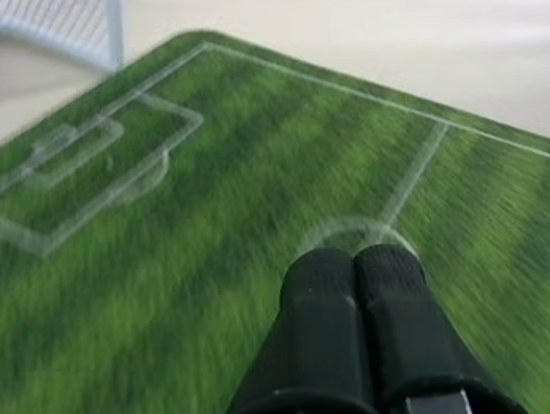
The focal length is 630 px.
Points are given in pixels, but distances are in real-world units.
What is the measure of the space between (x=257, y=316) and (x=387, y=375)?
3.28 inches

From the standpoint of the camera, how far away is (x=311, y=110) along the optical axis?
8.90 inches

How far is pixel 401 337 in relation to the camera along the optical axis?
0.232ft

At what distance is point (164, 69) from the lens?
0.801ft

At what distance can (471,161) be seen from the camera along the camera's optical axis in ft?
0.68

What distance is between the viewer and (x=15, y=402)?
12.6 centimetres

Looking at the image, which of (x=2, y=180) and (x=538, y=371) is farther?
(x=2, y=180)

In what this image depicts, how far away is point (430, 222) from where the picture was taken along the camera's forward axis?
0.589 feet

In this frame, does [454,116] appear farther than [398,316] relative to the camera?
Yes

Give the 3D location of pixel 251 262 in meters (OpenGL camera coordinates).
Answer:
(-0.006, -0.014, -0.162)

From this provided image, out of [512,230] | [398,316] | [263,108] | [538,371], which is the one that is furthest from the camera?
[263,108]

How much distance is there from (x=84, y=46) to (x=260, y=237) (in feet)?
0.43

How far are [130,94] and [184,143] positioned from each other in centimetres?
3.7

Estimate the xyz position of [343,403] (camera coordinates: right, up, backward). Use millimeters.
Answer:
(7, -20, -62)

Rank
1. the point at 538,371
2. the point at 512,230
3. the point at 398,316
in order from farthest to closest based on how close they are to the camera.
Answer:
the point at 512,230, the point at 538,371, the point at 398,316

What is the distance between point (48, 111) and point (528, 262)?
16.1 cm

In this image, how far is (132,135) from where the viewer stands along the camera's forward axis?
8.12 inches

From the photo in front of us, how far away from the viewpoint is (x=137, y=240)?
16.6cm

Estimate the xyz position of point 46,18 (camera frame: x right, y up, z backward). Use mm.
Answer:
(-98, 81, -278)

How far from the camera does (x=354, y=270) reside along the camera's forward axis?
8.9 cm

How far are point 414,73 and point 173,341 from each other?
0.17 meters

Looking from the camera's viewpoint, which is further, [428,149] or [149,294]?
[428,149]

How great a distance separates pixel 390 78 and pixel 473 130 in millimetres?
46
